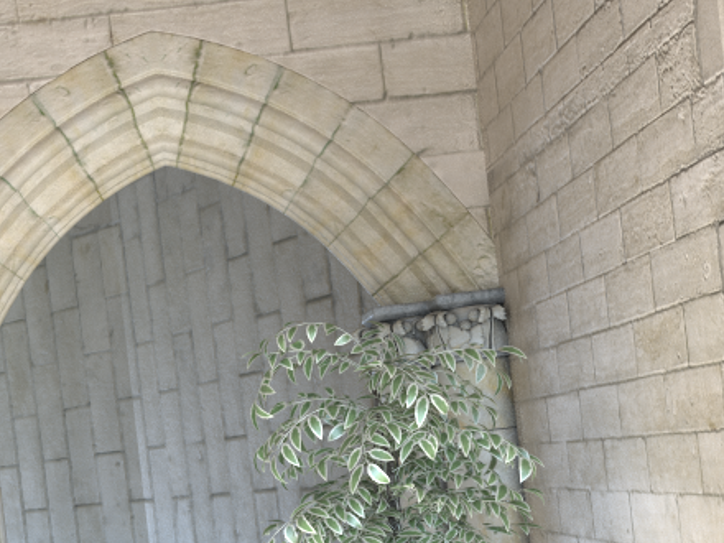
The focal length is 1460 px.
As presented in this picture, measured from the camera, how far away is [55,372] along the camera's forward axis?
10.0 meters

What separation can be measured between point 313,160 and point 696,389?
78.6 inches

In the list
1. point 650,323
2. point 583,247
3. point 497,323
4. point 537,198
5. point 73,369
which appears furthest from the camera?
point 73,369

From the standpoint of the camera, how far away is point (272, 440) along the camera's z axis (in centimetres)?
367

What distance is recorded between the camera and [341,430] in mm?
3652

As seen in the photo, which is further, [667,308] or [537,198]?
[537,198]

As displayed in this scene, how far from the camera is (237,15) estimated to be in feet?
15.9

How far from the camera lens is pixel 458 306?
477 centimetres

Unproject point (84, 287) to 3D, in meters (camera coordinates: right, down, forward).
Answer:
(-1.87, 0.09, 9.81)

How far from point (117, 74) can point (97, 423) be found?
5318 mm

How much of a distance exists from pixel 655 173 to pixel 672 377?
0.45 meters

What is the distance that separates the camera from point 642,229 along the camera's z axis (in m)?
3.46

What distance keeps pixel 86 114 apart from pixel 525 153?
4.61 ft

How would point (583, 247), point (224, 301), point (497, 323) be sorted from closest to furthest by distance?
point (583, 247), point (497, 323), point (224, 301)

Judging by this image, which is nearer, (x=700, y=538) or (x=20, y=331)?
(x=700, y=538)

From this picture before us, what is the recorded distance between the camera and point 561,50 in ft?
13.0

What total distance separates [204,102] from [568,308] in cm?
144

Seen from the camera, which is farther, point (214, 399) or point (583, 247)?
point (214, 399)

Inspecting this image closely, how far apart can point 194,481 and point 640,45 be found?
5984 mm

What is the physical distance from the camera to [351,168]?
4821mm

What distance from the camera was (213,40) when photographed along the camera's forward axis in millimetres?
4822

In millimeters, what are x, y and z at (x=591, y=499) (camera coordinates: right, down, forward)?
(622, 620, 4014)

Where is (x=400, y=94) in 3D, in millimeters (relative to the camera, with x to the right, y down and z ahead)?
(117, -562, 4880)
